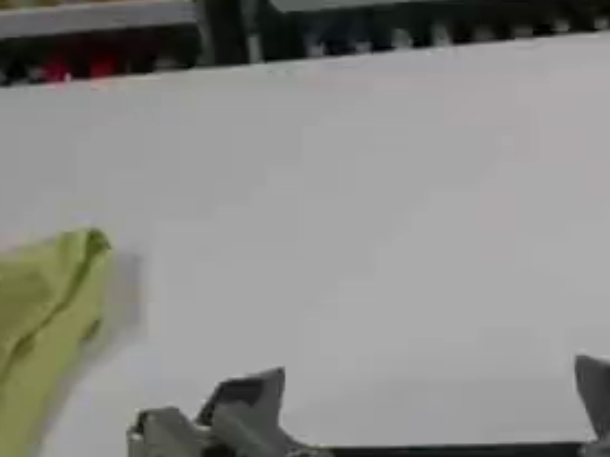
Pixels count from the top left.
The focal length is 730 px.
Q1. Report the depth value at the spot at (434, 376). Answer in centimeters.
A1. 31.1 centimetres

Q2. Looking at this photo, what's the depth of the spot at (295, 288)? Answer in centimeters.
A2. 37.8 centimetres

Q3. the depth at the spot at (409, 237)? Answer in centimeters.
A3. 40.2 centimetres

Q4. Tell me how far into the scene the spot at (211, 104) sits, measured from the camera. Answer in centimeters.
A4. 59.1 centimetres

Q5. Is the spot at (299, 38) in front of the spot at (496, 279), as seen from the camera?
A5. no

Q6. Depth of the spot at (213, 330) from the viewer? Answer in centimeters.
A6. 36.0 centimetres

Q7. Roughly how far is the spot at (409, 237) from the spot at (434, 376) in the actual scene? Answer in centimeters.
A7. 10.9 centimetres

